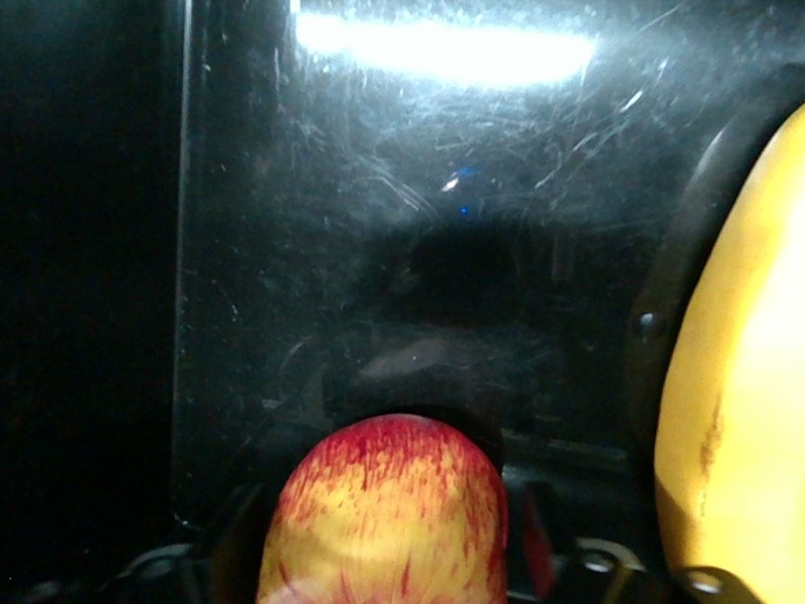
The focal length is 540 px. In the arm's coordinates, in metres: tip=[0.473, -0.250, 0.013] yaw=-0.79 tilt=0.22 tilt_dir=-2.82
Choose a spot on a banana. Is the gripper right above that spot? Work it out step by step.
Banana: pixel (768, 363)
Going straight down, the gripper lands at: (405, 466)
Offset right in the picture ≈ 0.095 m
Offset up in the picture ≈ 0.054 m
Picture right, in the arm's axes = (cos(yaw), sin(yaw)) = (cos(-0.79), sin(-0.79)) = (0.704, -0.710)
Picture up, in the arm's axes = (-sin(yaw), cos(yaw)) = (0.710, 0.704)
Move = offset right × picture right + offset up × picture up = 0.095 × (0.704, -0.710) + 0.054 × (0.710, 0.704) = (0.105, -0.029) m
Goal = tip + move = (0.473, -0.250) + (0.105, -0.029) = (0.578, -0.279) m
Length of the move = √(0.105² + (-0.029)²) = 0.109 m
Lined up (within 0.02 m)? 0.109 ≥ 0.02, so no
